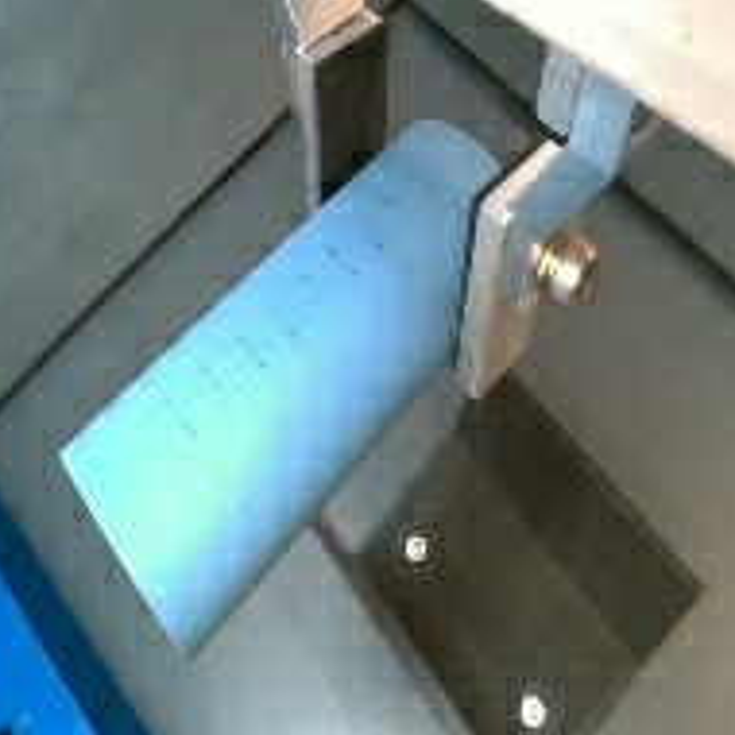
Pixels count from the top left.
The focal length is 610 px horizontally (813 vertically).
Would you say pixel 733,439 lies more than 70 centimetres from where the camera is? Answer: No.
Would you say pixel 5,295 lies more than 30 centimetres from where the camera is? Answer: Yes.
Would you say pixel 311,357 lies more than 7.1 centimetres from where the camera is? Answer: Yes.
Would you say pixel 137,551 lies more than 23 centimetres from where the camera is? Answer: No.
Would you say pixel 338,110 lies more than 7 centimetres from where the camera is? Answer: Yes.
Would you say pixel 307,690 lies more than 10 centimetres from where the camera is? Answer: Yes.
